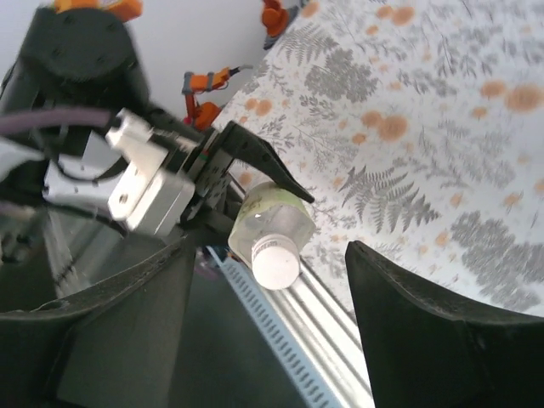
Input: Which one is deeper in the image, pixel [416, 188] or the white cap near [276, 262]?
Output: Pixel [416, 188].
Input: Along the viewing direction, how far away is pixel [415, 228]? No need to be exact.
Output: 474 millimeters.
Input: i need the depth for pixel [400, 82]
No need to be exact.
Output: 553 millimeters.
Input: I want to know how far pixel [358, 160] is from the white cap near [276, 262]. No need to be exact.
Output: 391 millimeters.
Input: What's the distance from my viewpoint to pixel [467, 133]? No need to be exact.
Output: 472 millimeters.
